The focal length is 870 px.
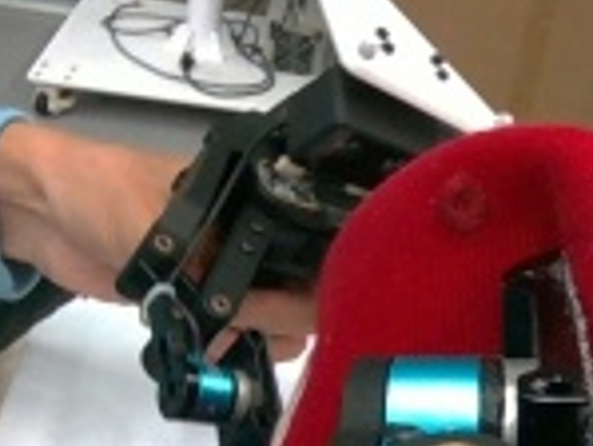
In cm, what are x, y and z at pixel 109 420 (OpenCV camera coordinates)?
(-7.9, 8.7, 40.1)

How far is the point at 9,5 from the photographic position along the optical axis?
2.826 m

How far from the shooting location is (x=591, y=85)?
191.2cm

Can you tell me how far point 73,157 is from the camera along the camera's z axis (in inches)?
12.85

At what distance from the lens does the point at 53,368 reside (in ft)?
1.404

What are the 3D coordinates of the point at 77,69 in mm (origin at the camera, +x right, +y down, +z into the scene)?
(-494, -357, 2254)

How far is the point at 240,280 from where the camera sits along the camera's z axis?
10.11 inches

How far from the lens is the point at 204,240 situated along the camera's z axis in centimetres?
26.5

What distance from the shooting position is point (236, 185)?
27.7 cm

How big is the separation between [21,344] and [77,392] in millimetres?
43

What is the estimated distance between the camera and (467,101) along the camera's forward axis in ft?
0.907

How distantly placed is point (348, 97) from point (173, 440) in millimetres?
196

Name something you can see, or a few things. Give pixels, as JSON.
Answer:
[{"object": "cap", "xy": [555, 232]}]

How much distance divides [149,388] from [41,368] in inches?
1.90
